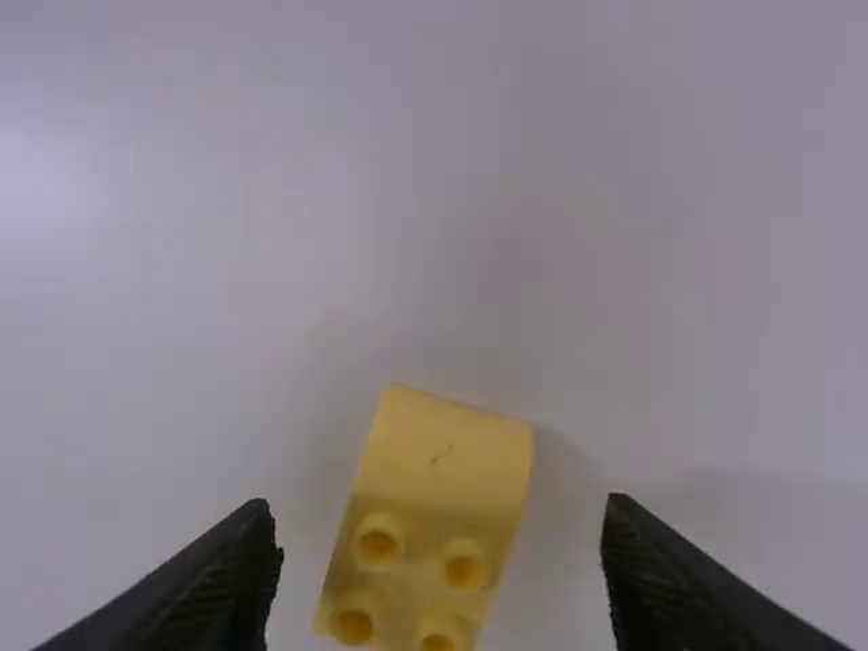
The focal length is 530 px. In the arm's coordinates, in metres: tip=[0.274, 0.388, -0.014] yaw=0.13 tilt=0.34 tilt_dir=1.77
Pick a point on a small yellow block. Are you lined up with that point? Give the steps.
Small yellow block: at (436, 505)
Spot straight below the gripper: (439, 526)
Offset right in the image ≈ 0.000 m
Offset up in the image ≈ 0.005 m
Image right, in the arm's axes = (cos(yaw), sin(yaw)) = (cos(0.13), sin(0.13)) = (0.992, 0.130)
Image up, in the arm's axes = (-sin(yaw), cos(yaw)) = (-0.130, 0.992)
Move = offset right · image right + offset up · image up = 0.000 · (0.992, 0.130) + 0.005 · (-0.130, 0.992) = (-0.001, 0.005) m
New position = tip + move = (0.274, 0.388) + (-0.001, 0.005) = (0.273, 0.393) m
Length of the move = √((-0.001)² + 0.005²) = 0.005 m
Lined up (within 0.02 m)? 0.005 < 0.02, so yes
